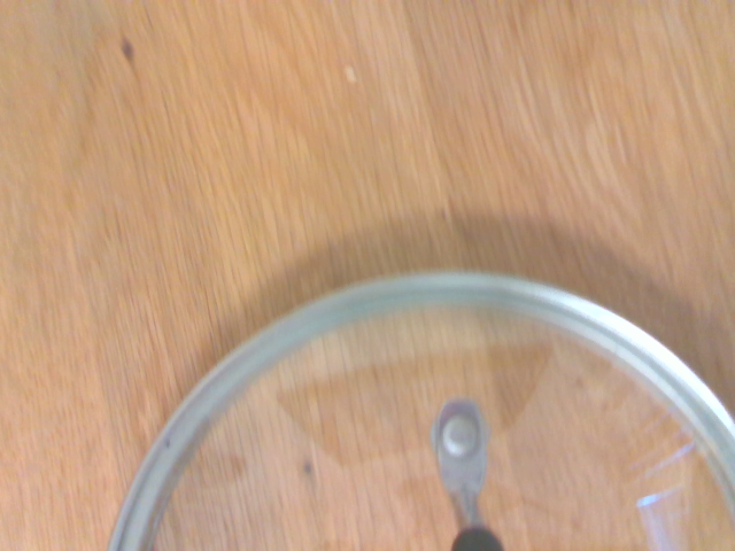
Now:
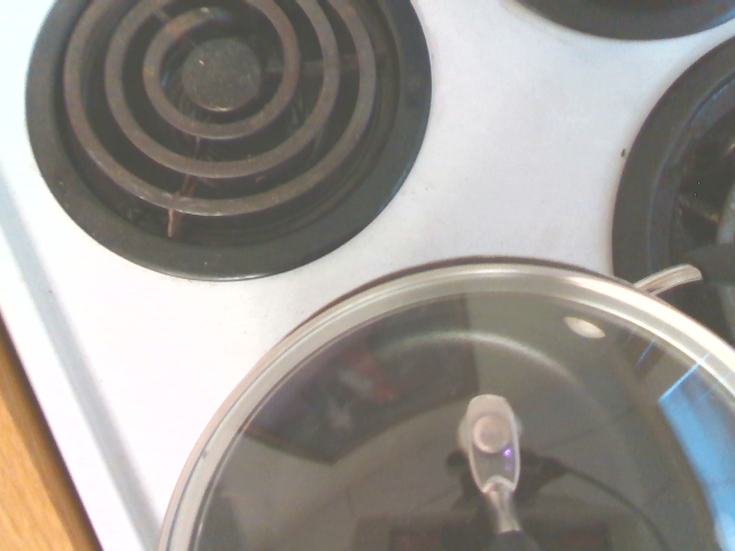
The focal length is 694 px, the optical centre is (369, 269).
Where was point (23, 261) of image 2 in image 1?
out of view
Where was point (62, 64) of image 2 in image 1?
out of view
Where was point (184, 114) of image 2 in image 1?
out of view
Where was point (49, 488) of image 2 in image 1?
out of view
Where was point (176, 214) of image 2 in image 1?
out of view
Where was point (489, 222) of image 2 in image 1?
out of view
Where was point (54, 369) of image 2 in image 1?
out of view
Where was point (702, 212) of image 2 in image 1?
out of view
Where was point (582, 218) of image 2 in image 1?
out of view
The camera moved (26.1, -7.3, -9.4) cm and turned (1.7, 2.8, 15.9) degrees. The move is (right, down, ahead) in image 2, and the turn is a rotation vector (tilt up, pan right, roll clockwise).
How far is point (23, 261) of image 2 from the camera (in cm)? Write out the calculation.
Same point in image 1: out of view, so can't triangulate
Estimated depth ~ 30.4 cm
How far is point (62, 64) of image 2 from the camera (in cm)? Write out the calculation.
Same point in image 1: out of view, so can't triangulate
Estimated depth ~ 31.4 cm
